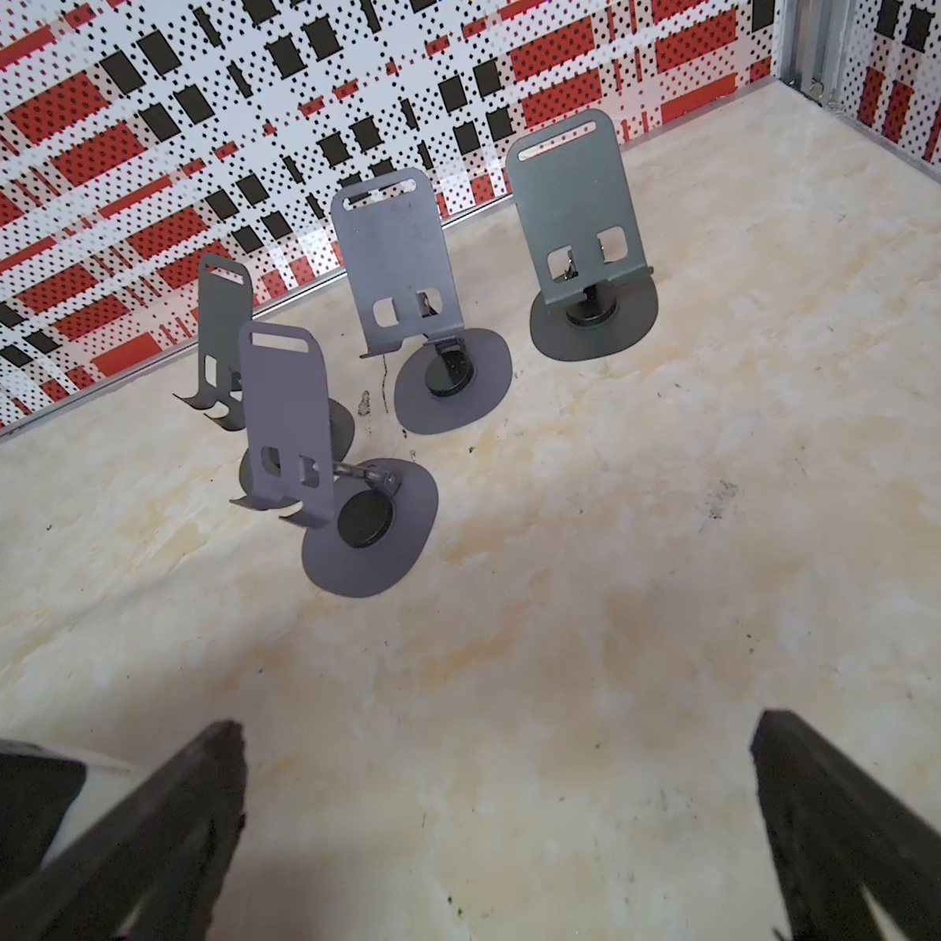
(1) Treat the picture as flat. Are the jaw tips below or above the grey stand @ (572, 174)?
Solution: below
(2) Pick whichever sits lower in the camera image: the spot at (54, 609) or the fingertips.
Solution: the fingertips
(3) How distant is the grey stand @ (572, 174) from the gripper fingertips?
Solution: 26.3 cm
